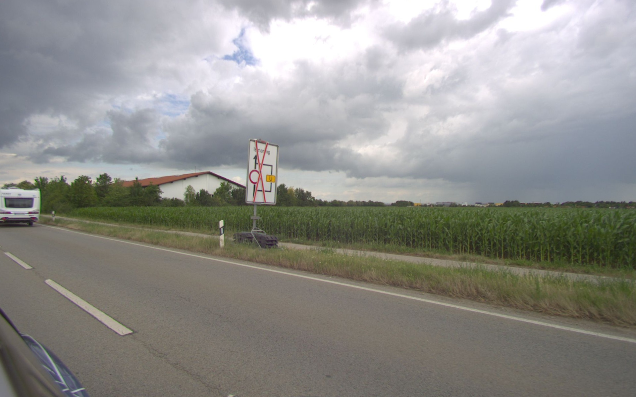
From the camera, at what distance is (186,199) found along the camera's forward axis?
74.4 meters

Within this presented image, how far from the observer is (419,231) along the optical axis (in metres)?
13.4

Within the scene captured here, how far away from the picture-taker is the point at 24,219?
71.8 ft

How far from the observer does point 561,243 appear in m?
10.4

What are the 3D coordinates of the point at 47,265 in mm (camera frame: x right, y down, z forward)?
(-6727, 1664, 8359)

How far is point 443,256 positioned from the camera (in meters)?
11.5

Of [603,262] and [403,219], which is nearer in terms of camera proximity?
[603,262]

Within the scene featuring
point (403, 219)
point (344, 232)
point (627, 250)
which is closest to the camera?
point (627, 250)

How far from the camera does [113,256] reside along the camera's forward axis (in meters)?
10.1

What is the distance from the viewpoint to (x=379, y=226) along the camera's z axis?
1522 cm

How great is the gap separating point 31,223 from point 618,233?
31.5 m

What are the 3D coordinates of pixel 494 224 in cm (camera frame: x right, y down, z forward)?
(639, 93, 1167)

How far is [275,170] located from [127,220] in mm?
28396

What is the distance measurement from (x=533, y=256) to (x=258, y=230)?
1478 cm

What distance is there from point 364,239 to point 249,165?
688 cm

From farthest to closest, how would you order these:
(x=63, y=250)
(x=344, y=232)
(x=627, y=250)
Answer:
(x=344, y=232)
(x=63, y=250)
(x=627, y=250)

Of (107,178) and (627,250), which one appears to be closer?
(627,250)

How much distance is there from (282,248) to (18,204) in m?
21.6

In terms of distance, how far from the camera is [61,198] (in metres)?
62.7

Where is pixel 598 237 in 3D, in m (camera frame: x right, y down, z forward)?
(8.40, 1.16, 9.72)

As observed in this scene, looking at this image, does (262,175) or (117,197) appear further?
(117,197)

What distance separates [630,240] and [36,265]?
15849 mm

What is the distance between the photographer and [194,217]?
2504 centimetres
